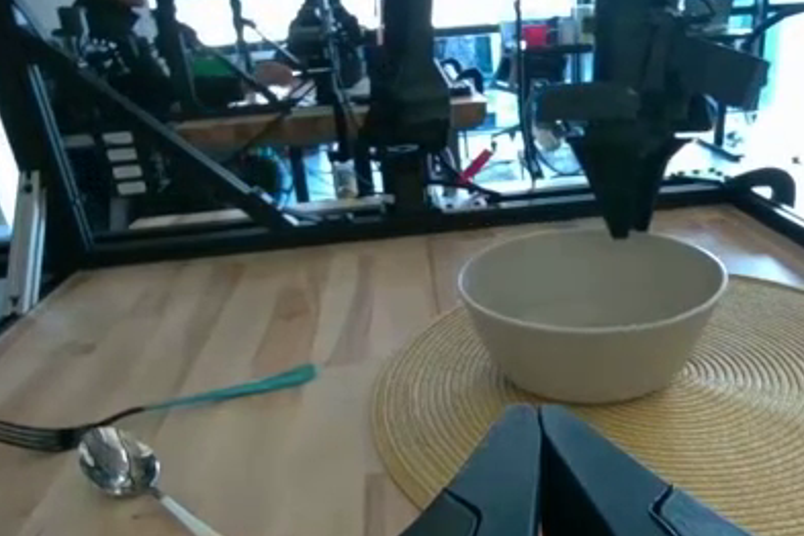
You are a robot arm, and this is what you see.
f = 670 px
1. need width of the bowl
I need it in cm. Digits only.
13.4
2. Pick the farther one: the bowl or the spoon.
bowl
